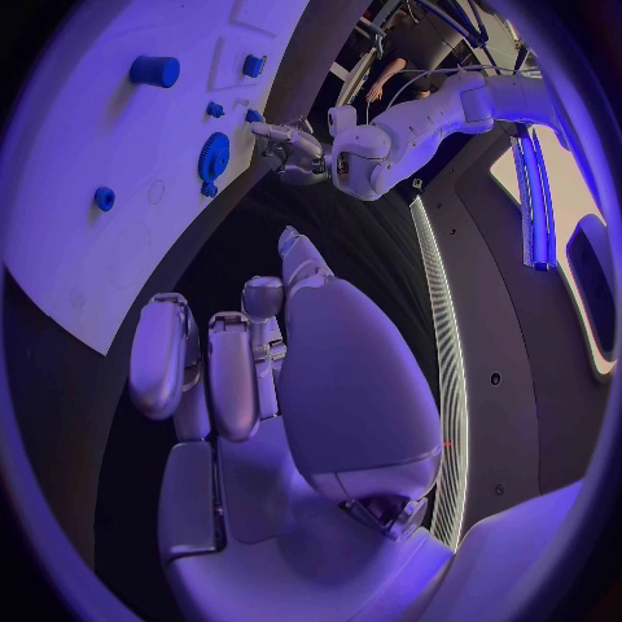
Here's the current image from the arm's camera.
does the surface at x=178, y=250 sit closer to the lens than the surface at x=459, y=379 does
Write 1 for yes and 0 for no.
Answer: 1
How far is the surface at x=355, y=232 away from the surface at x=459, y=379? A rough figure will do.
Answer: 1336 mm
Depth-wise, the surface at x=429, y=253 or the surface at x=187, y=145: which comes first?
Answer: the surface at x=187, y=145
